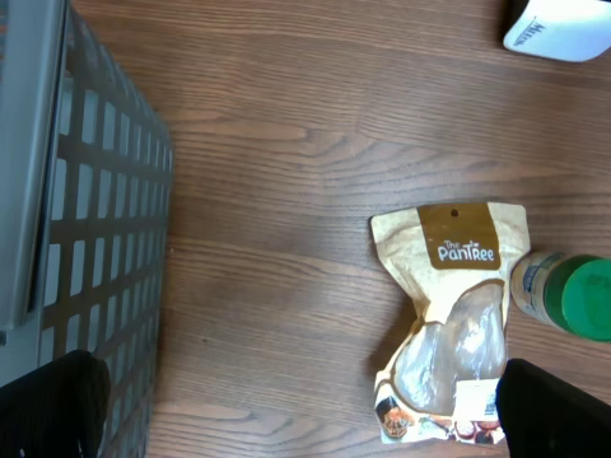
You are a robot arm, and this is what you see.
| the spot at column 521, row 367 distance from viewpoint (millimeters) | 88 |
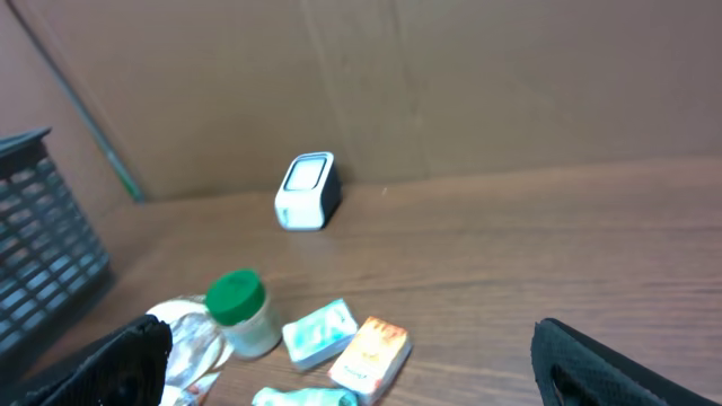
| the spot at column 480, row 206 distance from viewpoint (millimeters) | 553 |
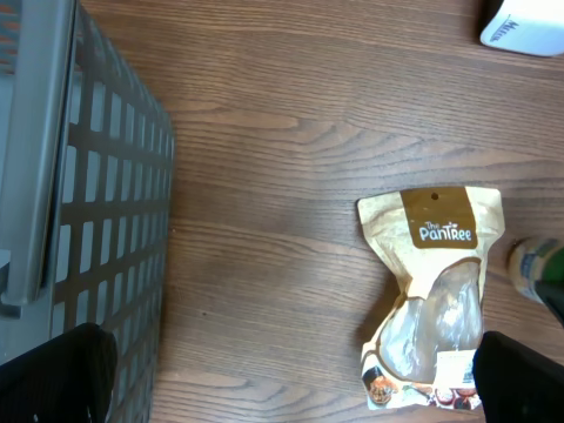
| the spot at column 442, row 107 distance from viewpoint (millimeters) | 399 |
